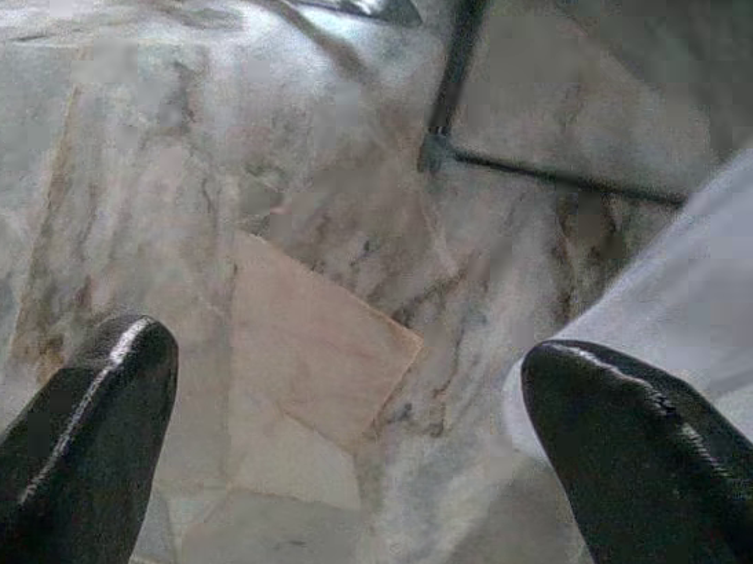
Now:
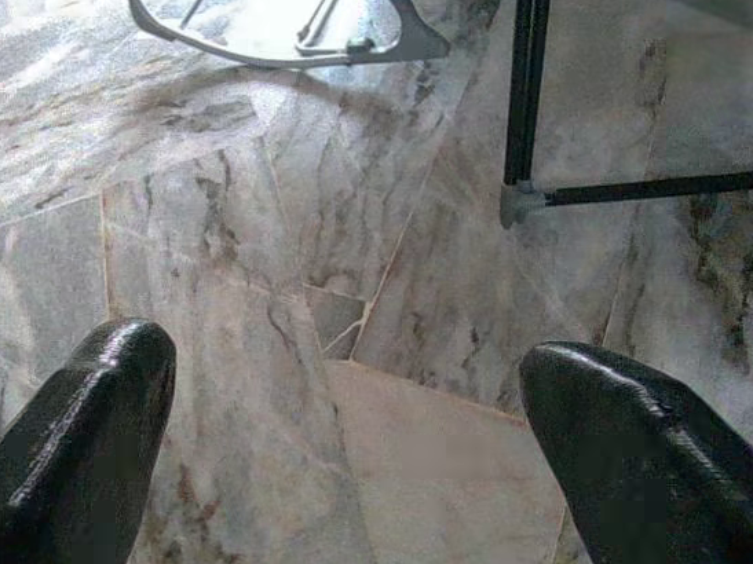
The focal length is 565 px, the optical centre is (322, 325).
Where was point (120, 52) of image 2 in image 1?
out of view
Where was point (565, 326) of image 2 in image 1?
[440, 259]
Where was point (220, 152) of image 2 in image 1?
[202, 47]
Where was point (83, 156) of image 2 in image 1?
[77, 12]
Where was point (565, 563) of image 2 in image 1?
[380, 424]
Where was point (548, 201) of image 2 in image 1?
[458, 157]
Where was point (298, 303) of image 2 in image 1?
[230, 182]
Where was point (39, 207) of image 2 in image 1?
[21, 40]
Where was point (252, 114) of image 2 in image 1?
[240, 27]
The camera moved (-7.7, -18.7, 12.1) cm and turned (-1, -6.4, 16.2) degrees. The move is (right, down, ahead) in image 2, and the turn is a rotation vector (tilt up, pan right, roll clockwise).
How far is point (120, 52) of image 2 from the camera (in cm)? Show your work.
In image 1: out of view, so can't triangulate
Estimated depth ~ 116.8 cm
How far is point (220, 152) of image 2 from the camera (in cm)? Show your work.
In image 1: (202, 47)
Lens distortion: small
Without the rotation = (202, 47) rotated by (1, 6.4, -16.2) degrees = (193, 77)
Parallax in y = 77 - 152 = -75 px
Pixels from centre = 77 - 325 = -248 px
Depth = (focal length * move down - pixels from centre * move ahead) / parallax = (565 * (-18.7) - (-248) * 12.1) / (-75) = (-10565.5 - (-3000.8)) / (-75) = -7564.7 / (-75) = 100.9 cm
